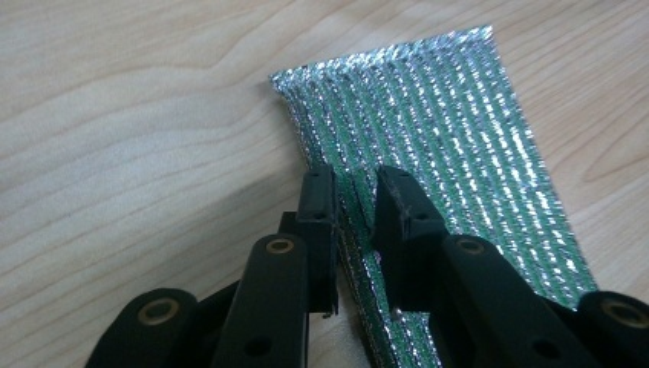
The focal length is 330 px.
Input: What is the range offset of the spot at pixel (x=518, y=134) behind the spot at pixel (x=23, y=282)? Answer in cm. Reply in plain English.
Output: Approximately 2.8 centimetres.
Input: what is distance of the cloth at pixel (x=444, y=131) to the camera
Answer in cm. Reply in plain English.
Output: The camera is 12.7 centimetres from the cloth at pixel (x=444, y=131).
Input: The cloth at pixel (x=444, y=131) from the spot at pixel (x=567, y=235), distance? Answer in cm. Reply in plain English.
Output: Approximately 6.2 centimetres.
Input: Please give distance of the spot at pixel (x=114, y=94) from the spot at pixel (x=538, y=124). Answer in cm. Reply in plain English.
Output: Approximately 17.6 centimetres.
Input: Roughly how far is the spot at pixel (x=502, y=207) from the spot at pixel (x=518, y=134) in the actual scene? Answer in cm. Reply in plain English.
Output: Around 3.3 centimetres, point to point.
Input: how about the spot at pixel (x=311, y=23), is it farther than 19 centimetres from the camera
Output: no
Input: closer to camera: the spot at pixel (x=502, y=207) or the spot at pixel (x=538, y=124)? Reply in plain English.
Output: That would be the spot at pixel (x=502, y=207).
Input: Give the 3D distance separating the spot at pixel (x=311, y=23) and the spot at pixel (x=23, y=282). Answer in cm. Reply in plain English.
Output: That's roughly 13.9 centimetres.
